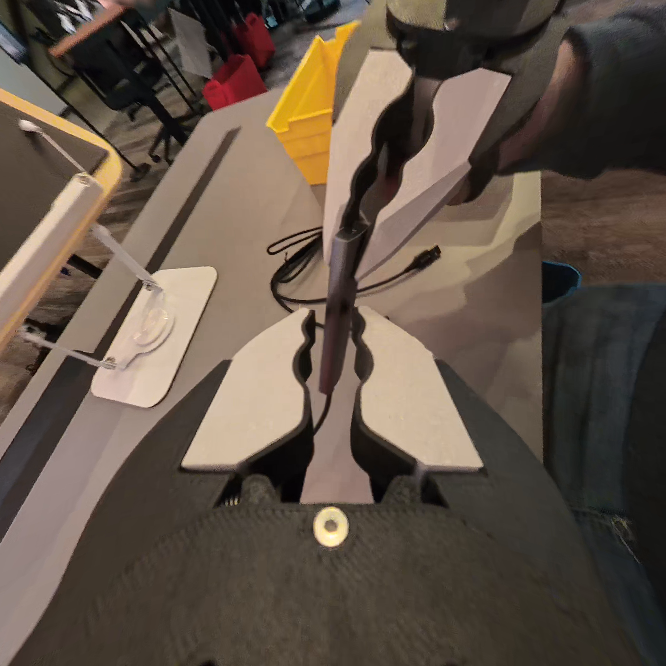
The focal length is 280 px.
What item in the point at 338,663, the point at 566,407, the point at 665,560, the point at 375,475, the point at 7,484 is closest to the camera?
the point at 338,663

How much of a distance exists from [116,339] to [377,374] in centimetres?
51.7

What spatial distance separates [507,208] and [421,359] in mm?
301

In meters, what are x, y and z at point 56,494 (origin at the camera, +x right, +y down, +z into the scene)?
(-0.358, 0.209, 0.362)

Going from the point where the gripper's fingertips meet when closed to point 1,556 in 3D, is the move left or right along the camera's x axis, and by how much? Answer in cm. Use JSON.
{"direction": "left", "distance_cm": 41.5}

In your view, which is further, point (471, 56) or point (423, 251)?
point (423, 251)

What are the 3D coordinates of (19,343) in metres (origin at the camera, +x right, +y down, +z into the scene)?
(-2.347, 0.079, 2.095)

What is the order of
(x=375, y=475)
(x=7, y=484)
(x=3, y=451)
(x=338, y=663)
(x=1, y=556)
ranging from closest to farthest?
(x=338, y=663), (x=375, y=475), (x=1, y=556), (x=7, y=484), (x=3, y=451)

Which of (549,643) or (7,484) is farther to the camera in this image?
(7,484)

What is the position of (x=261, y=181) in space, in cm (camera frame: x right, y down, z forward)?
(-13.2, -27.6, 51.1)

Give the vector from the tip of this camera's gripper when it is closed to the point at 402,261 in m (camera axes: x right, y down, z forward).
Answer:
(0.081, -0.073, 0.181)

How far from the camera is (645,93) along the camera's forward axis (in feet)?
0.57

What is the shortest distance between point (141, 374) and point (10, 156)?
0.27 m

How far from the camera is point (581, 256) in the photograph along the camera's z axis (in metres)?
0.95

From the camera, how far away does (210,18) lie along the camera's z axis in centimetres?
235.6

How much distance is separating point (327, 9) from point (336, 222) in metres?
3.99

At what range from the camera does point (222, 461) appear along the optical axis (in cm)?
6.4

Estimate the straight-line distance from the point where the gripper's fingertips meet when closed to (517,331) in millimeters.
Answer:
194

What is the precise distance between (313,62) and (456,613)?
59.6 cm

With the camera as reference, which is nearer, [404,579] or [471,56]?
[404,579]

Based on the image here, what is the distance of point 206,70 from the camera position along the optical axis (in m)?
2.79

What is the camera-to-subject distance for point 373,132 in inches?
4.82

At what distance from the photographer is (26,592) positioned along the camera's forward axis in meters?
0.31

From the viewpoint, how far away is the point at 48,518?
0.35 metres

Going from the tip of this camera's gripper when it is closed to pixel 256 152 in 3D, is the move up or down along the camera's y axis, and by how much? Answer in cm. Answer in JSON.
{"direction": "up", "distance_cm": 35.4}

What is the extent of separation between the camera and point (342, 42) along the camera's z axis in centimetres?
42.7

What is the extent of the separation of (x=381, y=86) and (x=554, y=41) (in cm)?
7.0
